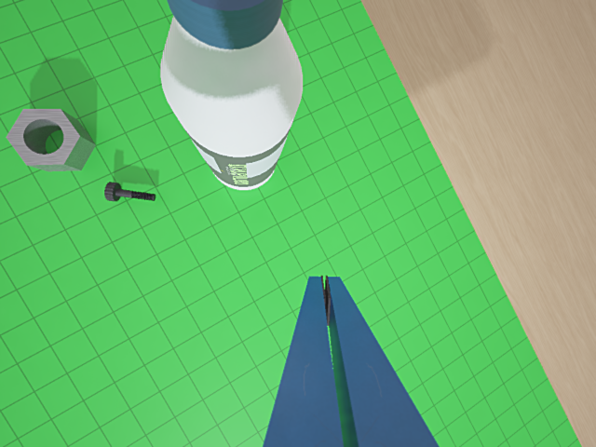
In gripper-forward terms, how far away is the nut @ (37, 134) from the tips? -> ~10.4 centimeters
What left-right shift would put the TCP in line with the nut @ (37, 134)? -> 19.9 centimeters to the left
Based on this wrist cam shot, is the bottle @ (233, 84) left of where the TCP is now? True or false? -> True
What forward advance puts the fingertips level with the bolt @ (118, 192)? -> ~9.5 centimeters
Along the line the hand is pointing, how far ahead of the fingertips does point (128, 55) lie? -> ~15.0 centimeters
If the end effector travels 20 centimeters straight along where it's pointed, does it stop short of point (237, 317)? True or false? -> False
